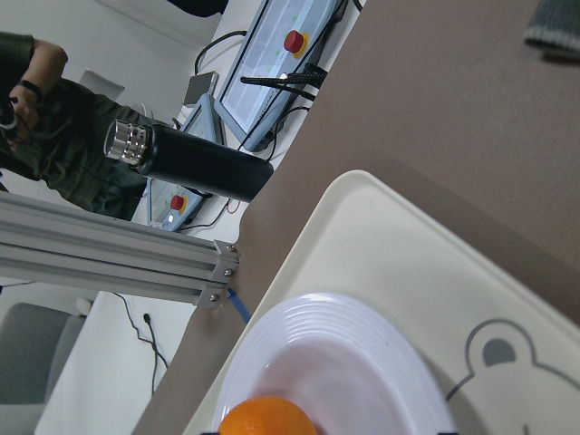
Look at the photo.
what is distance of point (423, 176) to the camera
about 0.290m
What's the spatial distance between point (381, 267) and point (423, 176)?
about 0.070m
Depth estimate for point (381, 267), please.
about 0.284m
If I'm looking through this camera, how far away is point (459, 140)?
about 0.275m
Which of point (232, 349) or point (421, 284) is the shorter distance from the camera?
point (421, 284)
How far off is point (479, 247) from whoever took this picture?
about 0.250m
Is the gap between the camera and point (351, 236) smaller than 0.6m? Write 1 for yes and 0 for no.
1
